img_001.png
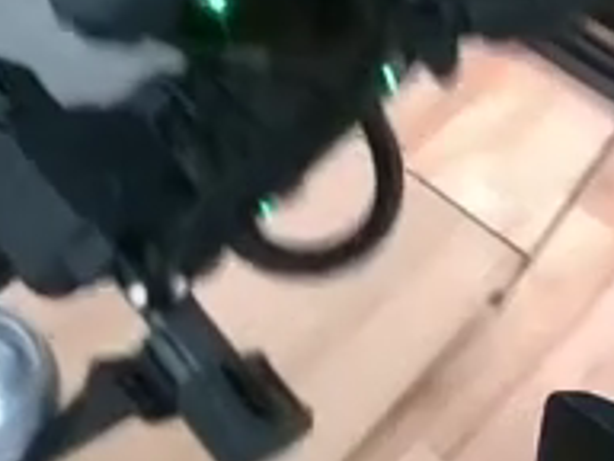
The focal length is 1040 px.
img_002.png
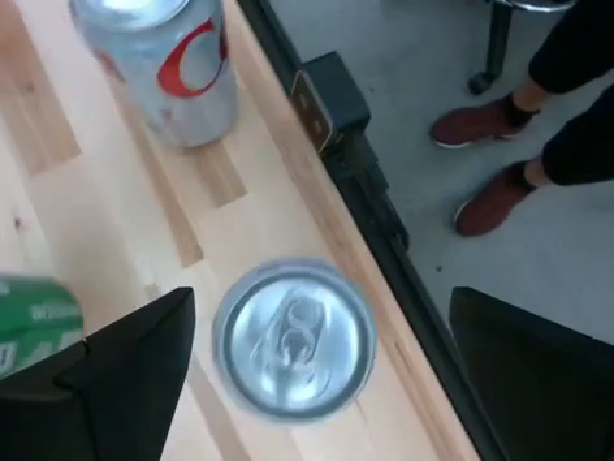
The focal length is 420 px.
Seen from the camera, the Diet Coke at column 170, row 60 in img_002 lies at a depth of 18.6 centimeters.
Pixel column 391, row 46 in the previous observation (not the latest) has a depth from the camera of 32.4 centimeters.
